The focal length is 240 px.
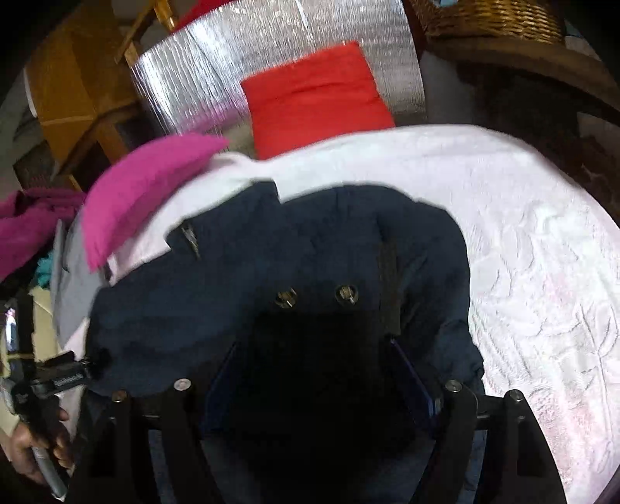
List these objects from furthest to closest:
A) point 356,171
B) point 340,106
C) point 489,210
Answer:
point 340,106 → point 356,171 → point 489,210

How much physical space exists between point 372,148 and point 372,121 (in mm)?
203

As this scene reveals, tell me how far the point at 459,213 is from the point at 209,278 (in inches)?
11.08

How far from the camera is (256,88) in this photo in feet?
1.930

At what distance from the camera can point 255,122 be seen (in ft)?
1.997

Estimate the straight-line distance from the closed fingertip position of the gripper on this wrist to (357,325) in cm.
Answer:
3.0

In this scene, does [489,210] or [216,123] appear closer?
[489,210]

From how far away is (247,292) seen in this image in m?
0.191

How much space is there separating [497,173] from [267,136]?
0.564m

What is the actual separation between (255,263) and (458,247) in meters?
0.176

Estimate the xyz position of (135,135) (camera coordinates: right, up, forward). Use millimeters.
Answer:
(-701, 536, 626)

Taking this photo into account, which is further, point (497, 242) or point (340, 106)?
point (340, 106)

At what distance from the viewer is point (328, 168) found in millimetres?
393

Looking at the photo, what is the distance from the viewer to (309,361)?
137 mm

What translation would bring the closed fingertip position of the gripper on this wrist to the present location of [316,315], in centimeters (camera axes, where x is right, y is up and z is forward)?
(0.1, 0.7, 3.0)

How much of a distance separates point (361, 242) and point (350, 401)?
12.0 centimetres

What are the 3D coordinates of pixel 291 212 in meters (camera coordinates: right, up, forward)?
(-0.025, 0.068, 0.268)

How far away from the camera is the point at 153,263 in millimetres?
320

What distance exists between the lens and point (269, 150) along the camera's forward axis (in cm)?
56.7

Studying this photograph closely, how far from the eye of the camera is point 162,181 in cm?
38.5

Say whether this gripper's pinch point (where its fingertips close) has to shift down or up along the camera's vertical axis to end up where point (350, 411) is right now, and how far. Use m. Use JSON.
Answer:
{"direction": "down", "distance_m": 0.039}

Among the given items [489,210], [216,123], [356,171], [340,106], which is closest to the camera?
[489,210]

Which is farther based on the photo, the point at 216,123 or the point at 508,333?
the point at 216,123

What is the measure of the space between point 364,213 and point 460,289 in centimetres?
11.5

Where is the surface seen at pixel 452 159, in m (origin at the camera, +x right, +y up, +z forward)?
(0.228, 0.184, 0.310)

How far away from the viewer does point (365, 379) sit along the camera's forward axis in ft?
0.396

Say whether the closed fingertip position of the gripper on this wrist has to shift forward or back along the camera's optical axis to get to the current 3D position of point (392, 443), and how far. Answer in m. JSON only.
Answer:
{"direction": "back", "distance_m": 0.035}
